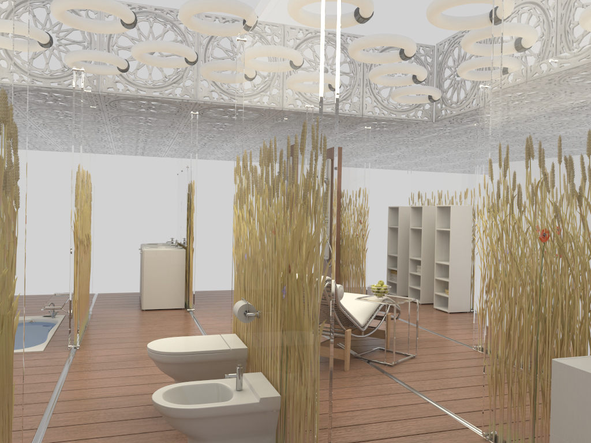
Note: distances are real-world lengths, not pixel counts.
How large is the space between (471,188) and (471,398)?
158 inches

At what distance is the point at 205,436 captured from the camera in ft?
8.21

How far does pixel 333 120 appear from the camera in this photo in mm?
2158

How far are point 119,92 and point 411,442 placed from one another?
18.3 feet

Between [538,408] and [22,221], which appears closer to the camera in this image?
[22,221]

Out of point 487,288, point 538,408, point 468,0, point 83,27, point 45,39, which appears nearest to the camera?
point 538,408

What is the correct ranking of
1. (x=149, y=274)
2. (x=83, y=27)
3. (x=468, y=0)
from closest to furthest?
(x=468, y=0) → (x=83, y=27) → (x=149, y=274)

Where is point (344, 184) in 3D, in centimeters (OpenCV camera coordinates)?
(78, -59, 811)

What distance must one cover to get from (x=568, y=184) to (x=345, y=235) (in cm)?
565

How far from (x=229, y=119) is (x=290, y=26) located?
226 inches

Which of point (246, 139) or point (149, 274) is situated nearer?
point (246, 139)

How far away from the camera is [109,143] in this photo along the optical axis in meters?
11.3

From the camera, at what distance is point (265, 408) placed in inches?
99.6

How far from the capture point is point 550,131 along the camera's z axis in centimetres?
255

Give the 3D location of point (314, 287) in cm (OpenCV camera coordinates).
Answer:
(8, 28, 213)

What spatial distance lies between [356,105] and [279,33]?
5.11 m

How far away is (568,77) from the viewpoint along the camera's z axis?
8.04ft

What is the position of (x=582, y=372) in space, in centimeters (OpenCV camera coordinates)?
(107, 57, 192)

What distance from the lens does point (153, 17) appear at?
6758mm

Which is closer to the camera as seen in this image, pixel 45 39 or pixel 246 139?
pixel 246 139

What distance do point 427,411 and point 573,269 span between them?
150 cm

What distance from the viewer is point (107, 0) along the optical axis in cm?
435

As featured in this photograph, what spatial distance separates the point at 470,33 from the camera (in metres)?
4.91
